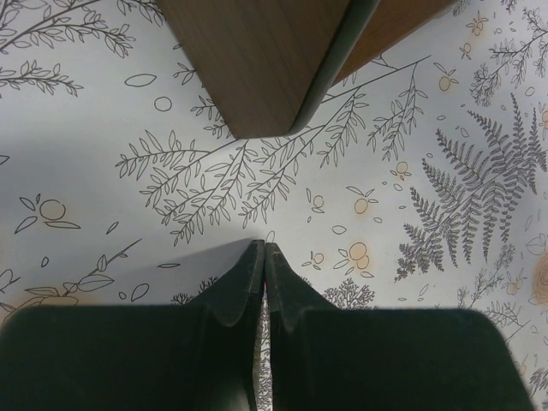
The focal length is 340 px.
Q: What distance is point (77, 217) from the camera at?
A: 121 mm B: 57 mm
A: A
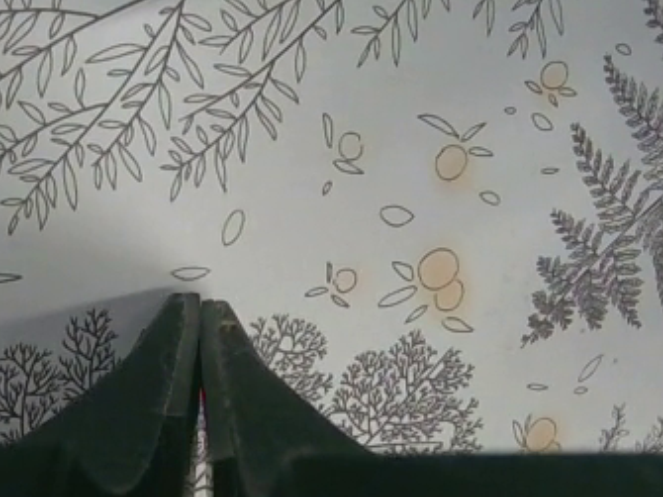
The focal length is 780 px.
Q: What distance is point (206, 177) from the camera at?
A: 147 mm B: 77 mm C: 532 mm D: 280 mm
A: A
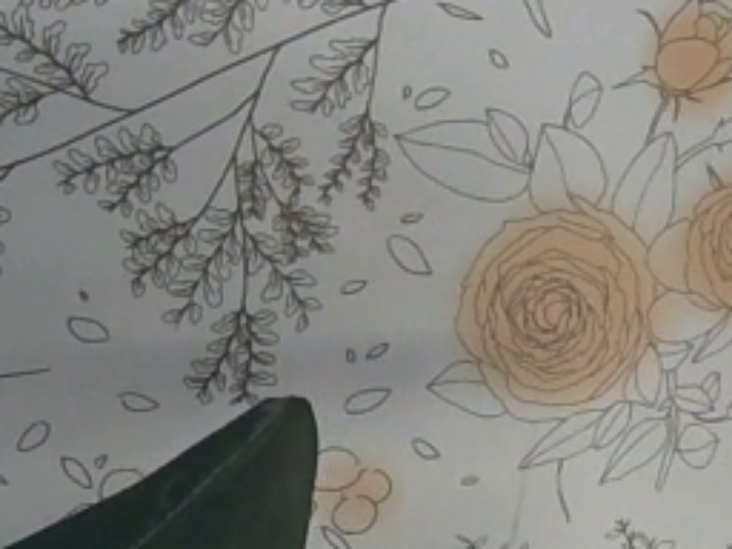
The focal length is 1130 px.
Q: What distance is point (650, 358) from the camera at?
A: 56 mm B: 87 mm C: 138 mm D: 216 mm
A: D
